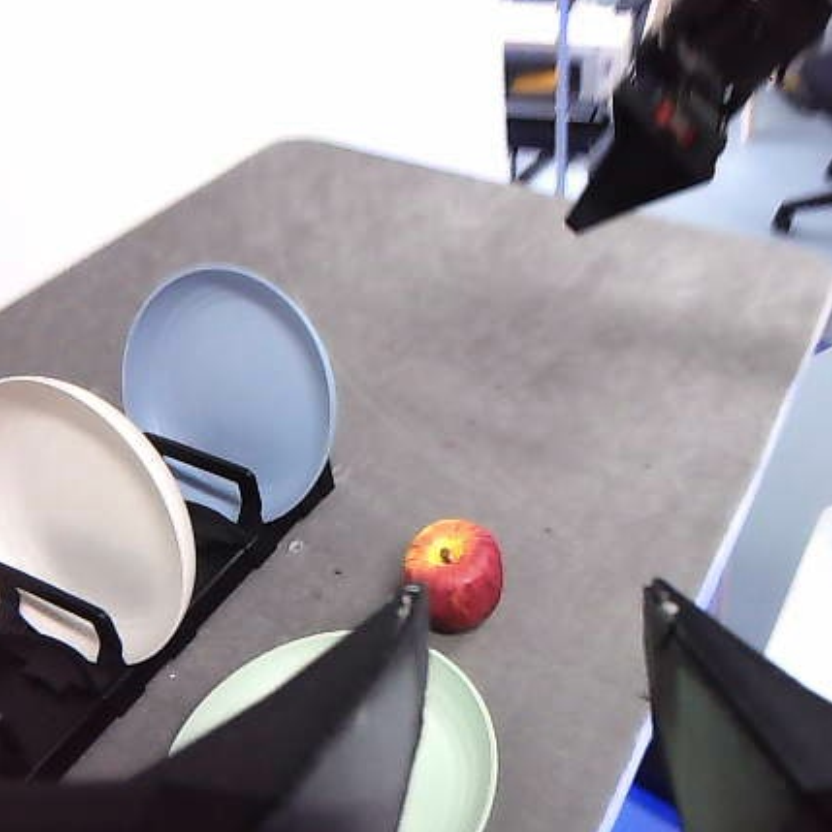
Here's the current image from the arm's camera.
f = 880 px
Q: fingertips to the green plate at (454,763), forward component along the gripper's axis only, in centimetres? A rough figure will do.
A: Roughly 32 centimetres
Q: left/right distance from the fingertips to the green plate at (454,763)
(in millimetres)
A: Left: 50 millimetres
